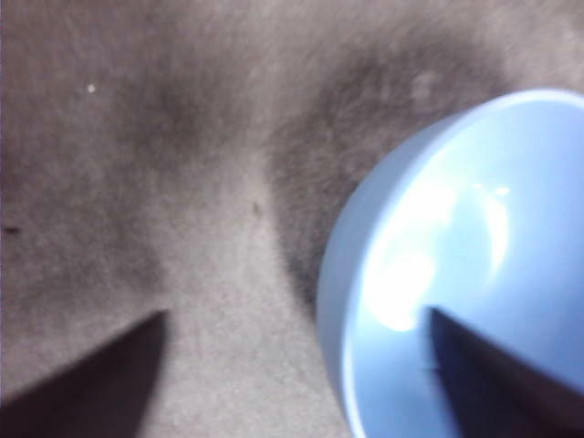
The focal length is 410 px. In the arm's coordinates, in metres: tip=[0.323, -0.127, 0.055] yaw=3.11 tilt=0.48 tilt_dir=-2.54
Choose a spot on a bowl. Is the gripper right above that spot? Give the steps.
Bowl: pixel (456, 245)
Going straight down, the gripper lands at: (302, 319)
Gap right in the image: about 0.081 m
Gap up in the image: about 0.014 m
Image right, in the arm's axes = (cos(yaw), sin(yaw)) = (cos(3.11), sin(3.11)) = (-1.000, 0.032)
Image up, in the arm's axes = (-sin(yaw), cos(yaw)) = (-0.032, -1.000)
Move = gap right * image right + gap up * image up = 0.081 * (-1.000, 0.032) + 0.014 * (-0.032, -1.000) = (-0.081, -0.011) m
New position = tip + move = (0.323, -0.127) + (-0.081, -0.011) = (0.242, -0.138) m
Distance to move = sqrt((-0.081)^2 + (-0.011)^2) = 0.082 m
Lined up (within 0.02 m)? 0.082 >= 0.02, so no
